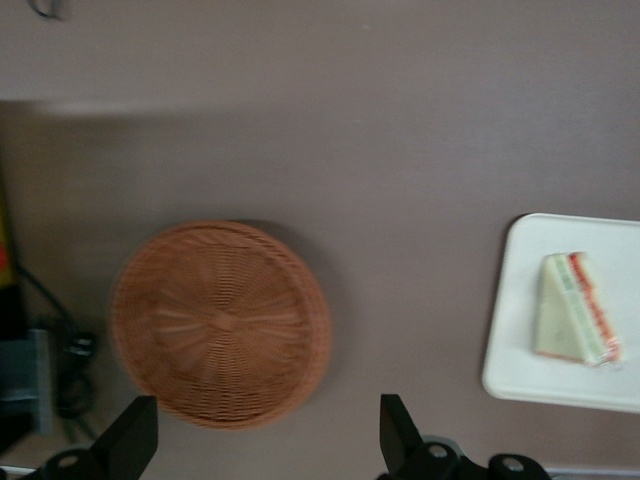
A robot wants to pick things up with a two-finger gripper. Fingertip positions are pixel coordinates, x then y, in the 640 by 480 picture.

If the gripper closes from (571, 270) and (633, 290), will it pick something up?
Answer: No

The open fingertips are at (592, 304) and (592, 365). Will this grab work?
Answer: No

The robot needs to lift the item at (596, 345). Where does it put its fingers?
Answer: [[567, 342], [616, 324]]

